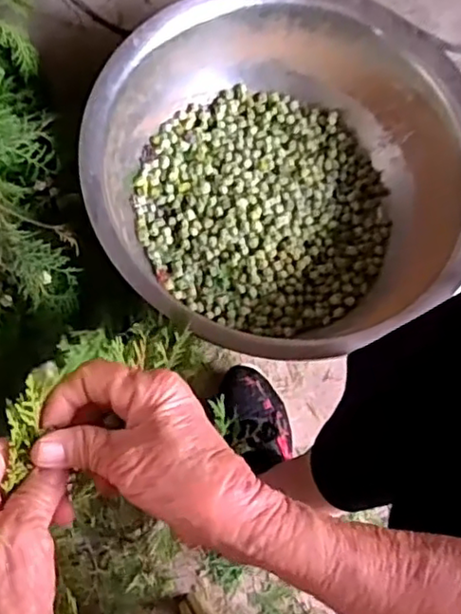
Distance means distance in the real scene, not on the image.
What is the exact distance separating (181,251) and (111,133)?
0.163 metres

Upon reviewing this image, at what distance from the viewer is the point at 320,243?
0.841m

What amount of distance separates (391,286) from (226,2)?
0.388 m

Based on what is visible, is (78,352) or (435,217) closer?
(78,352)

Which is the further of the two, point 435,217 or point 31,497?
point 435,217

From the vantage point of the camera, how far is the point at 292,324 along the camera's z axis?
808 mm

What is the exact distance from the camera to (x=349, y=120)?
896 mm

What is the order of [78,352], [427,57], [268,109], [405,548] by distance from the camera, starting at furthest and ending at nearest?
[268,109], [427,57], [78,352], [405,548]

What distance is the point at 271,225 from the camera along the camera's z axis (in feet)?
2.700

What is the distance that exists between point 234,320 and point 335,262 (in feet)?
0.496

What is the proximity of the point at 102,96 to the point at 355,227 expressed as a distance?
14.01 inches

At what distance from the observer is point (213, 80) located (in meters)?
0.860

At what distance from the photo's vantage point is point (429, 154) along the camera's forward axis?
84.3cm

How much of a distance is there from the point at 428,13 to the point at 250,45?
295mm

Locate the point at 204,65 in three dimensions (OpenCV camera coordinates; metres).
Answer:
(-0.036, -0.296, 0.839)

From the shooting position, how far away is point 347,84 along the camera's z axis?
2.861 feet

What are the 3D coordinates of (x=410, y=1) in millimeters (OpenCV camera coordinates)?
(245, -419, 986)

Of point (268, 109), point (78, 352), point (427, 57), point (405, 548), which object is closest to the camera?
point (405, 548)

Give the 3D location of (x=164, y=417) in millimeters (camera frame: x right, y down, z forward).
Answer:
(-32, 54, 301)

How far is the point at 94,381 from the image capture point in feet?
1.042

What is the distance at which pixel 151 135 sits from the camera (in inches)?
33.22

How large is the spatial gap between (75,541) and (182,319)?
10.64 inches

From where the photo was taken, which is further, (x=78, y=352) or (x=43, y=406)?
(x=78, y=352)
